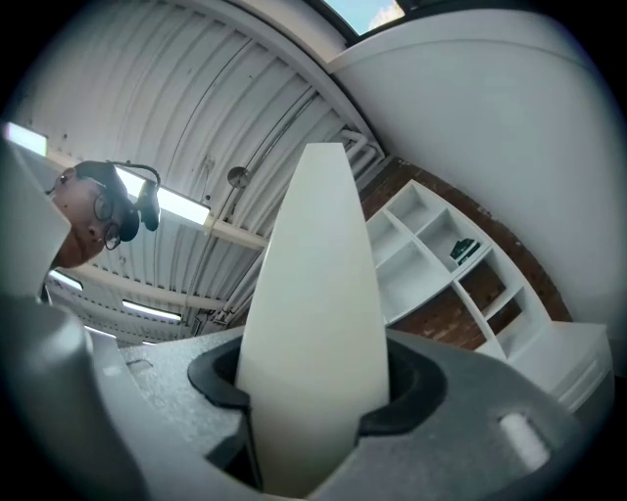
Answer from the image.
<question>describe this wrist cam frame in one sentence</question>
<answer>A fisheye view tilted up at a corrugated ceiling with strip lights, with a pale tapered piece in the middle foreground, a person in glasses at the left, and white shelving against a brick wall on the right.</answer>
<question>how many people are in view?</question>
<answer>There is one person in view.</answer>
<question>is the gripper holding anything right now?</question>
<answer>No, I can't see any object being held or touched by the gripper.</answer>
<question>From this vantage point, how far off is the point at (194, 145) (meters)?</question>
<answer>Looks like 1.08 metres.</answer>
<question>How far is the point at (200, 234) from me, looking through this camera (meters)?</question>
<answer>1.83 metres from the camera.</answer>
